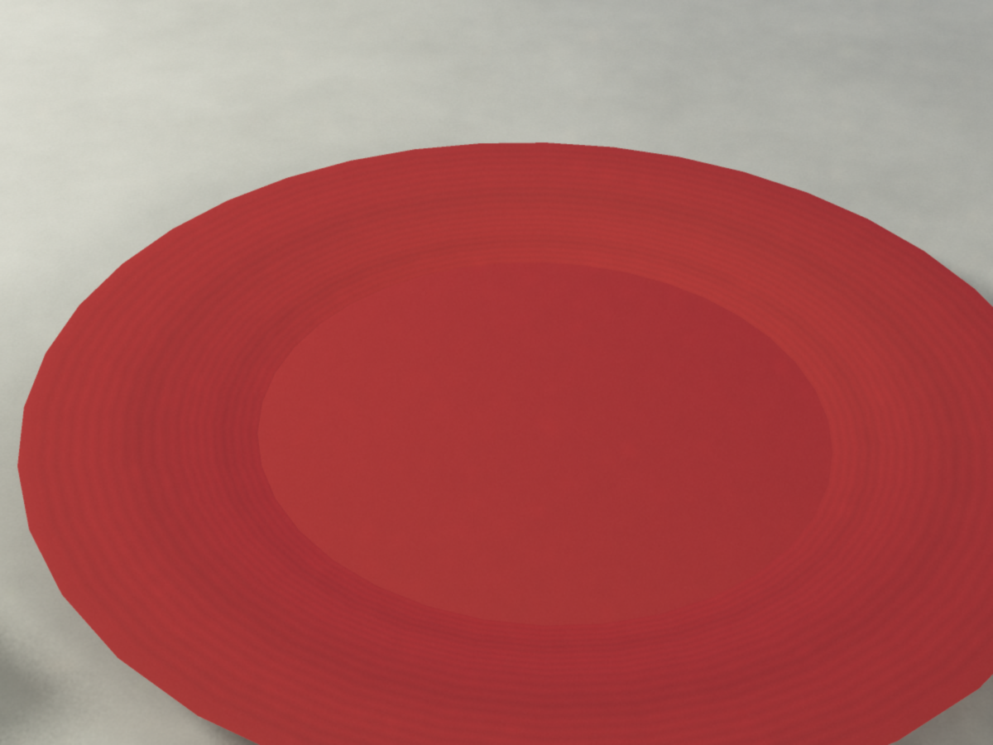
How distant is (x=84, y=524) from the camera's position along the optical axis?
25.9 centimetres

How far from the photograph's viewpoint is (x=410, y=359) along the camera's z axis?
326 millimetres

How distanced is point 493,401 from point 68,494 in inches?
4.05

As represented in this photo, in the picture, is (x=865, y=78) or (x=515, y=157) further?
(x=865, y=78)

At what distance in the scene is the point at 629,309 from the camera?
0.346 metres

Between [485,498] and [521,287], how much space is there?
89mm

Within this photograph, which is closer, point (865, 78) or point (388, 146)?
point (388, 146)

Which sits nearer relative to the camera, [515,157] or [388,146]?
[515,157]

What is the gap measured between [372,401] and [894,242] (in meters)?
0.154

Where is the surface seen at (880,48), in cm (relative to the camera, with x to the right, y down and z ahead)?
(15.6, -13.2, 51.0)

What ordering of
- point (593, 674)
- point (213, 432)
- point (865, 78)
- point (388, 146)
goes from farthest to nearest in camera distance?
point (865, 78) → point (388, 146) → point (213, 432) → point (593, 674)

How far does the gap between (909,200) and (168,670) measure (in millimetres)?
286

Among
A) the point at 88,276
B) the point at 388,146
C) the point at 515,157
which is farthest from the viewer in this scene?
the point at 388,146

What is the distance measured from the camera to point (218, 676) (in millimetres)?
227

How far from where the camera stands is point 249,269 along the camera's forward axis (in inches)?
13.60

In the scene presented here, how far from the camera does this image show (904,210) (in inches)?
15.81

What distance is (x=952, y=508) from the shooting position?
0.890 feet

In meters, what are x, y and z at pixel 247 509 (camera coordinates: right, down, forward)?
(-0.055, 0.030, 0.276)

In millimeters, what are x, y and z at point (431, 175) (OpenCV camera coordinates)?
(-20, -61, 385)

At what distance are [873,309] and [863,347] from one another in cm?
1.5

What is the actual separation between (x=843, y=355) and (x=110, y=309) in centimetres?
18.9

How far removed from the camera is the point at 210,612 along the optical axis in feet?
0.797

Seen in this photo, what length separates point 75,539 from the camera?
254 mm
